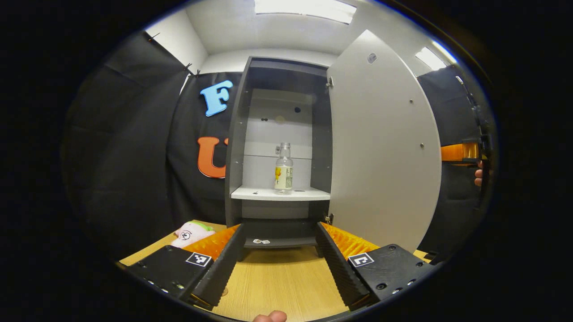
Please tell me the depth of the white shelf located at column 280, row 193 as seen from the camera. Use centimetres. That's 46.5 centimetres.
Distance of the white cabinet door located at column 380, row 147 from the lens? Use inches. Around 10.2 inches.
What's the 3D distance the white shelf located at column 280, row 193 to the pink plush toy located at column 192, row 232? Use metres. Close to 0.458 metres.
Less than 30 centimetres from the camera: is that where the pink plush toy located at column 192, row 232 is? No
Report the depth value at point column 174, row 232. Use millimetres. I'd say 518 millimetres.
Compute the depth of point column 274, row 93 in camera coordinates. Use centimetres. 70.0 centimetres from the camera.
